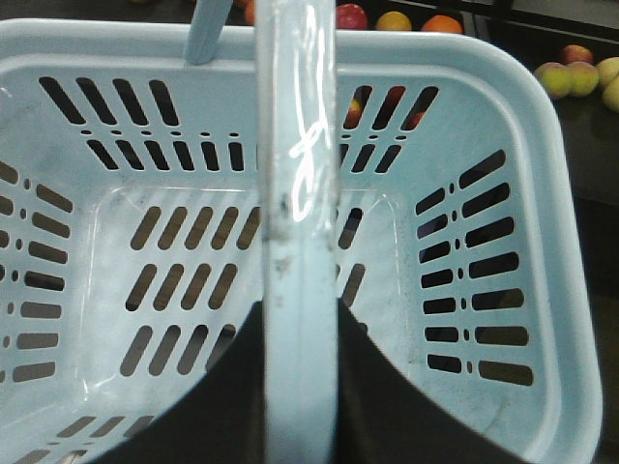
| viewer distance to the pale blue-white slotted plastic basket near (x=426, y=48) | 215 mm |
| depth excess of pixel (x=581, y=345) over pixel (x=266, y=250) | 99 mm |
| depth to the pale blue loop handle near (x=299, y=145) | 89 mm |
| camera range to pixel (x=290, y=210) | 87 mm |
